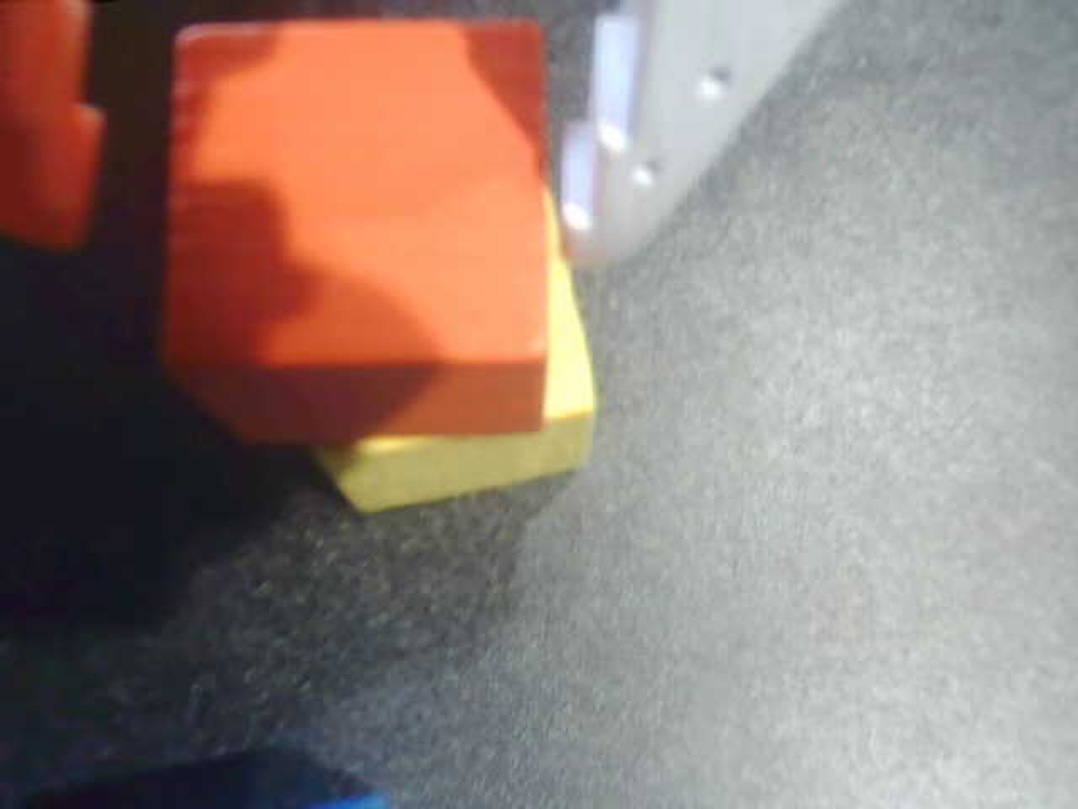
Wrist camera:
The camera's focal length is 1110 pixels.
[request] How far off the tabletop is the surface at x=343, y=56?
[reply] 2.3 inches.
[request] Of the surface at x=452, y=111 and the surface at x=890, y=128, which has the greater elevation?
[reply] The surface at x=452, y=111.
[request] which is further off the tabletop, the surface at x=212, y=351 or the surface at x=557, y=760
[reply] The surface at x=212, y=351.
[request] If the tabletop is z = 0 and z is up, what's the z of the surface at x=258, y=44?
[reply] 2.3 inches.
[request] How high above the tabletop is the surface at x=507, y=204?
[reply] 2.2 inches.
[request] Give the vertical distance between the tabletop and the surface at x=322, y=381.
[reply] 2.0 inches.
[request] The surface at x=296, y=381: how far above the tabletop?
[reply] 2.0 inches.
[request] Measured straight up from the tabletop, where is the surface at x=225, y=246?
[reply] 2.2 inches.
